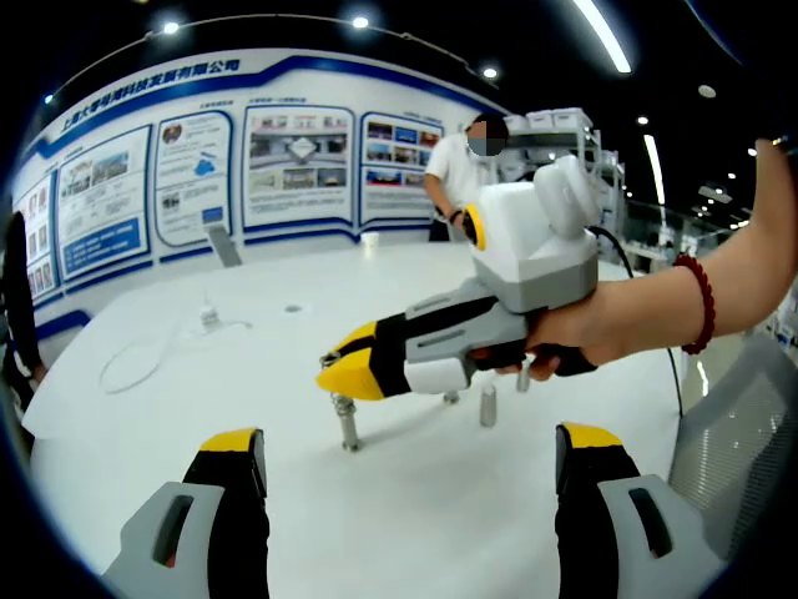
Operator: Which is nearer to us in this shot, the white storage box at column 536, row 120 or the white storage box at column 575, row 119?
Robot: white storage box at column 575, row 119
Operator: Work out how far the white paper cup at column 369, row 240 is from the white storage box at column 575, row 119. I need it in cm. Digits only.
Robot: 217.3
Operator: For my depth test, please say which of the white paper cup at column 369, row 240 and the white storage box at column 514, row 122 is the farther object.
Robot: white storage box
